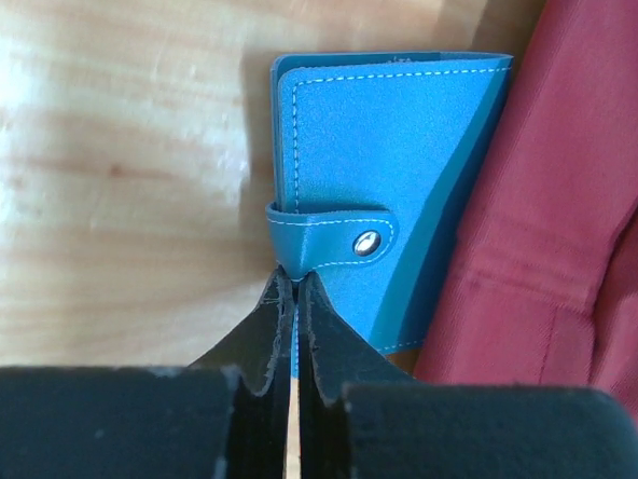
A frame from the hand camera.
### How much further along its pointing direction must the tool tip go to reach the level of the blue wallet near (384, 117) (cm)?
Around 2.5 cm forward.

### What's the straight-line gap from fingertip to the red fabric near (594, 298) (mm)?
It measures 105 mm.

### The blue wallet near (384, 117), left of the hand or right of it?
Should be right.

